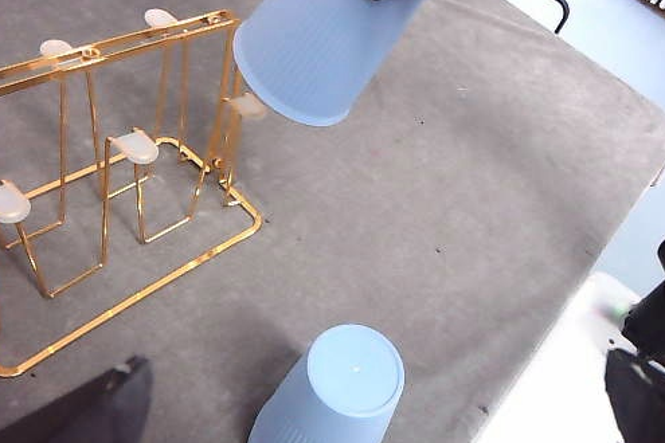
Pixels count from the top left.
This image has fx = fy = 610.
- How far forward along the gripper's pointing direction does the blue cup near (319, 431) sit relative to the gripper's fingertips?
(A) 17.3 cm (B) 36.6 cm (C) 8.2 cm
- (A)
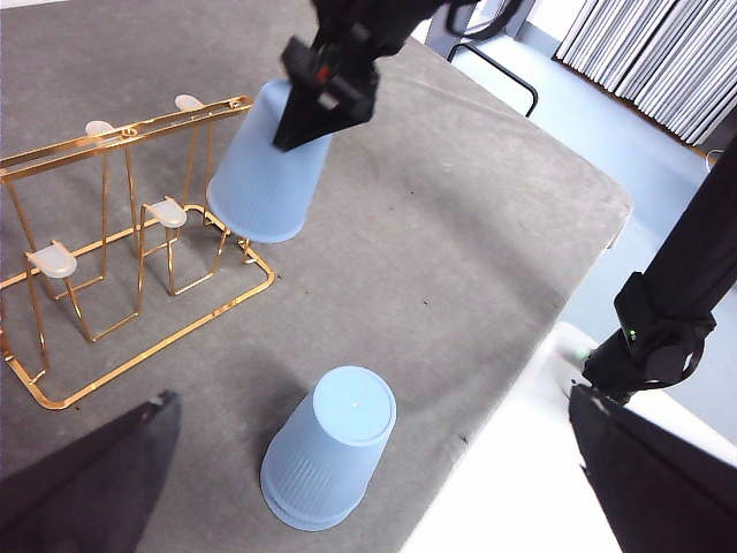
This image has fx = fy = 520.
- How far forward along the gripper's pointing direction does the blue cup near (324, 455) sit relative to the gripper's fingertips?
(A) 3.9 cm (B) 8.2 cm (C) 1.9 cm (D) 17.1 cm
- (D)
